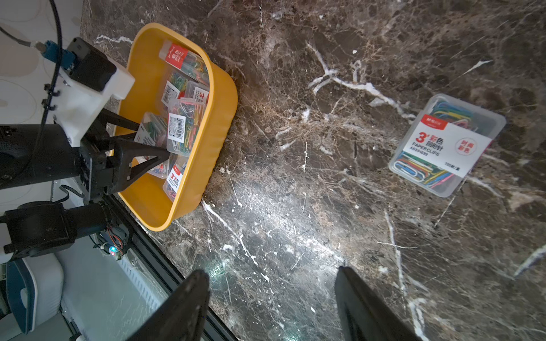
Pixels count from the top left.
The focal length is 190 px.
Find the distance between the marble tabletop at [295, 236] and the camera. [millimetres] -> 251 millimetres
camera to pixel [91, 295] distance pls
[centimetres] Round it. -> 54 centimetres
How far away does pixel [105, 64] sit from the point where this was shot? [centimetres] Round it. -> 19 centimetres
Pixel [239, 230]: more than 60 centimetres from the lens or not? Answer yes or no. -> no
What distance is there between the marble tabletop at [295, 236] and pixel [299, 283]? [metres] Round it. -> 0.06 metres
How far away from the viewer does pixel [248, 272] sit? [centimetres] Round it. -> 29 centimetres
